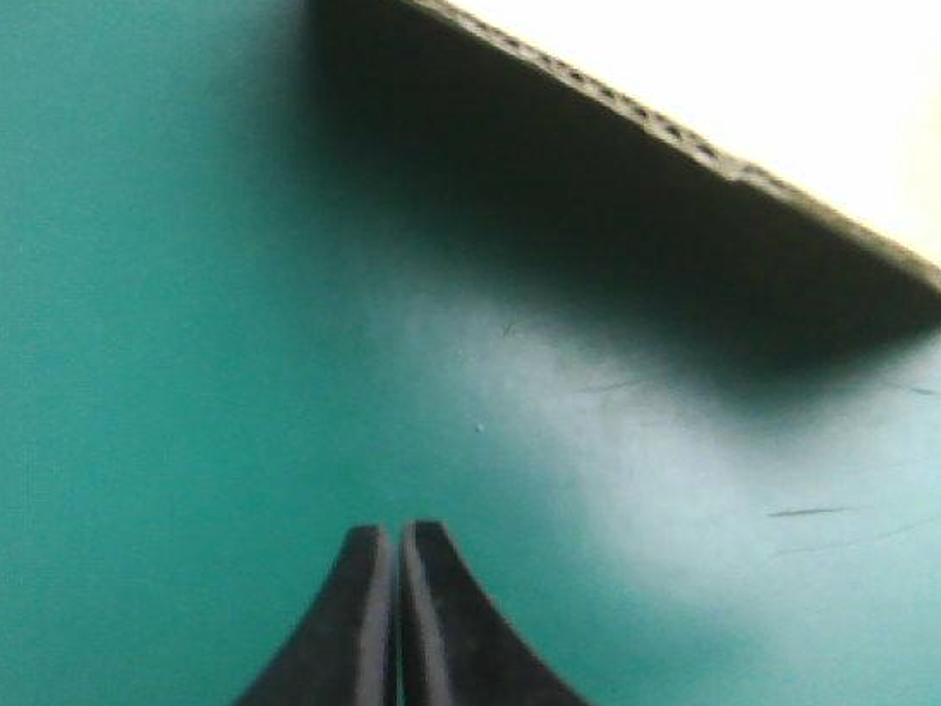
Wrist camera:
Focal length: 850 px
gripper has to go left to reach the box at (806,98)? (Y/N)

N

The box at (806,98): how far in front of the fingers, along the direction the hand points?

For the fingertips to be even with the box at (806,98), the arm must advance 8.1 centimeters.

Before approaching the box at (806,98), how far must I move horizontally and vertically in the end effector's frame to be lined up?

Aligning the claw with the box at (806,98) in the tool frame takes 8.5 centimeters right and 6.1 centimeters up.

